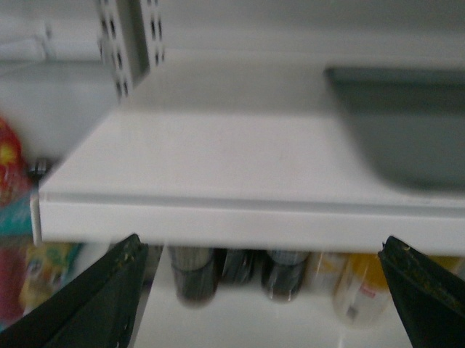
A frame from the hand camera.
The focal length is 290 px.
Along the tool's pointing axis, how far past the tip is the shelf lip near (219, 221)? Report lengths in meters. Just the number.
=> 0.088
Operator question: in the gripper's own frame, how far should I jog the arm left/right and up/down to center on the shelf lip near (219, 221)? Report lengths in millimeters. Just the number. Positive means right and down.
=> (-21, 59)
